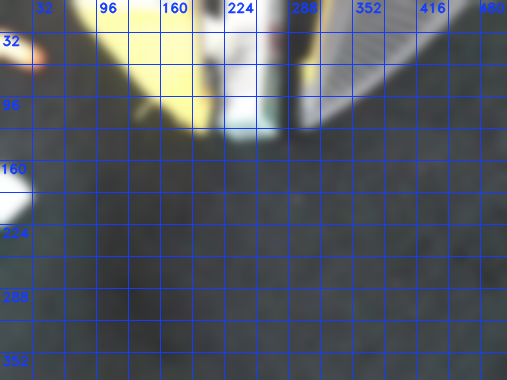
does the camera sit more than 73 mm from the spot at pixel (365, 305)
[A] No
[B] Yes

[B]

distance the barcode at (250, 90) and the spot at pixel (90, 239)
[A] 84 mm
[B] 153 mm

[A]

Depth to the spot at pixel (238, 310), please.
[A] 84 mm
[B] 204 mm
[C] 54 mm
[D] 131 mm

[D]

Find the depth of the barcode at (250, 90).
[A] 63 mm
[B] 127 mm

[B]

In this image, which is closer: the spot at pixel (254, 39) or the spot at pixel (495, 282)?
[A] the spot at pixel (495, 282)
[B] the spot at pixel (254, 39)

[A]

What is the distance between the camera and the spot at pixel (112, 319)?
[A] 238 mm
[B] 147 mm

[B]

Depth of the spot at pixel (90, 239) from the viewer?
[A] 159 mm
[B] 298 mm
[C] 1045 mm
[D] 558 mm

[A]

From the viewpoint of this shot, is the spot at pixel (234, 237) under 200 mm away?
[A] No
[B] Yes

[B]

